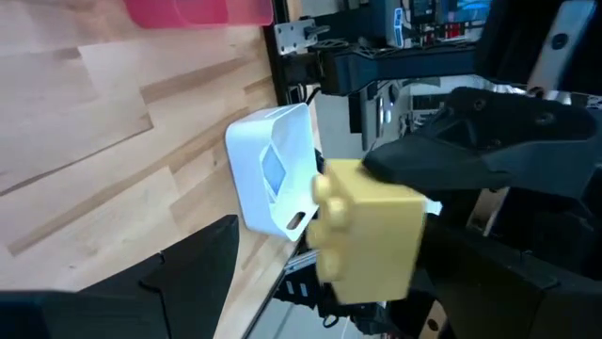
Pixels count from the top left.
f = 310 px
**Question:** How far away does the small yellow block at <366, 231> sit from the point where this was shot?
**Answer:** ~7.6 centimetres

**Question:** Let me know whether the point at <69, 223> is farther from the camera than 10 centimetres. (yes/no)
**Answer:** yes

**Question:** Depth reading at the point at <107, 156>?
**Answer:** ~28.1 centimetres

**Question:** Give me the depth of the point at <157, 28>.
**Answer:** ~29.8 centimetres

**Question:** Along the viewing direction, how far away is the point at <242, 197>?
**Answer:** ~46.4 centimetres

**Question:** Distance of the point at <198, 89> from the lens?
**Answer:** ~38.5 centimetres

